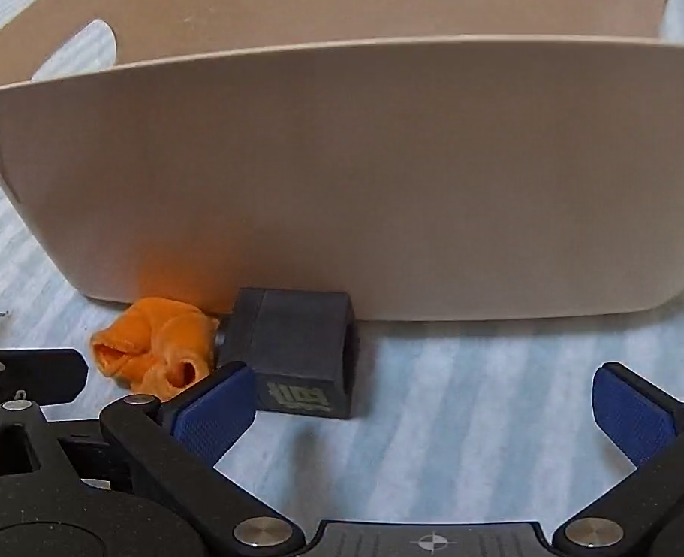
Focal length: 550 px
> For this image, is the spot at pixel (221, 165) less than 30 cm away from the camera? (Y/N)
Y
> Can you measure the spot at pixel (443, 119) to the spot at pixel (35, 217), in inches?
around 6.0 in
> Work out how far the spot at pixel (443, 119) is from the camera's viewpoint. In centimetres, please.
around 12.5 cm
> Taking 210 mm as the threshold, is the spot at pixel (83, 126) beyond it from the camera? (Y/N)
N
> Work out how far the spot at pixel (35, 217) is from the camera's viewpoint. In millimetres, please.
around 187 mm
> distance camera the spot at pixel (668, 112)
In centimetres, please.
around 11.3 cm
